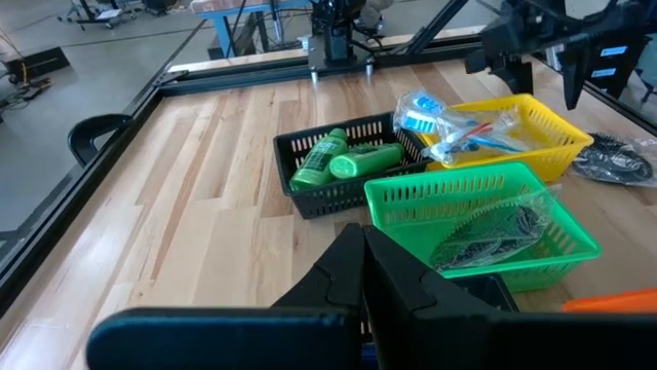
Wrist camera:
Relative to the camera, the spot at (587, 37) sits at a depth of 35.3 cm.
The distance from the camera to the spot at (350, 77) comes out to 64.5 cm.
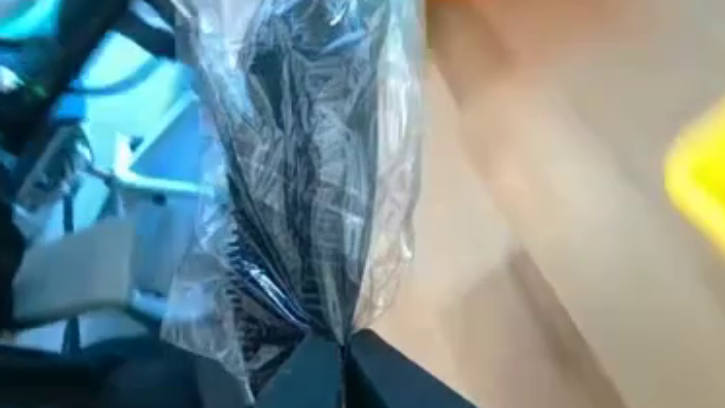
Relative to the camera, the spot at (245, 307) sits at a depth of 11.6 cm.
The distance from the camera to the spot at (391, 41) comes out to 11.4 cm.
